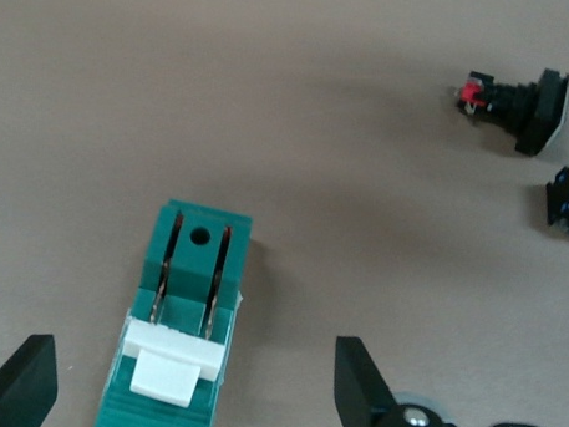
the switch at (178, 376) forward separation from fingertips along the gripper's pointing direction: 9 mm.
